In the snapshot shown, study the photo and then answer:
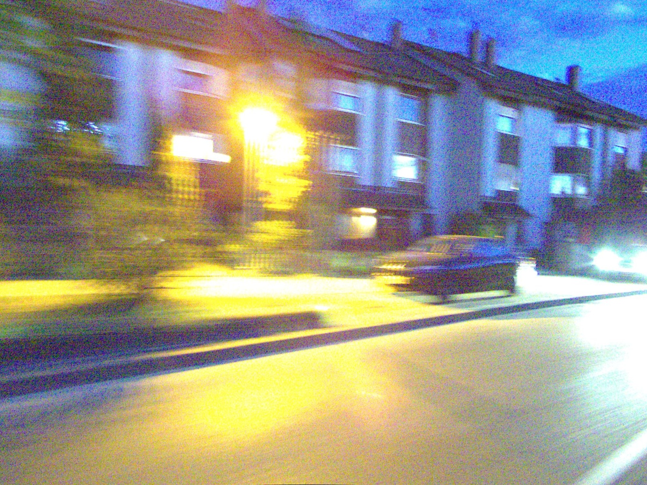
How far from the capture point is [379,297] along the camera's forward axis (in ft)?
28.7

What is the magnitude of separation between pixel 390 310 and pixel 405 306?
0.63 m

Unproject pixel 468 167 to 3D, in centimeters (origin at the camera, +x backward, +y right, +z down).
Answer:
(-1958, 699, -348)

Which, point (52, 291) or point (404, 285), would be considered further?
point (404, 285)

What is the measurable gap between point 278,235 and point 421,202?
844 cm

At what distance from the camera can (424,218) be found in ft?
66.9

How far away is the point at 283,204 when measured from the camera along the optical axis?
449 inches

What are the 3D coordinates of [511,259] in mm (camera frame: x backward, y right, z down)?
(-10108, 4689, 415)

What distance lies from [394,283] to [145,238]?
5.35 meters

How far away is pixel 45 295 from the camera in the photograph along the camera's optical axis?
5.97 meters

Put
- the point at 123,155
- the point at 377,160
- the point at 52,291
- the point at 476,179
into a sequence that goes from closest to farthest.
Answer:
the point at 52,291
the point at 123,155
the point at 377,160
the point at 476,179

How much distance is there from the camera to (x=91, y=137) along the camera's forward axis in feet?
28.3

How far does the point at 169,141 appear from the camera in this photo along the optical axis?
9566mm

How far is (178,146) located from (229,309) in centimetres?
577

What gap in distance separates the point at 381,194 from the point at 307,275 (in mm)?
7618

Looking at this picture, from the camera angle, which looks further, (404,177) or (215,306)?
(404,177)

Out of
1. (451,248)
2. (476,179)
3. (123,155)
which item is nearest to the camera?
(451,248)

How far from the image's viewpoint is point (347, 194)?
663 inches

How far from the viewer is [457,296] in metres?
9.69

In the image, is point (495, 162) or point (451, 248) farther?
point (495, 162)

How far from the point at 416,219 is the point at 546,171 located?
862 centimetres

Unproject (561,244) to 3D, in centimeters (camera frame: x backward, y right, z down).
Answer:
(-1899, 1108, 8)

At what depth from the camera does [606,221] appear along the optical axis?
19.2 metres
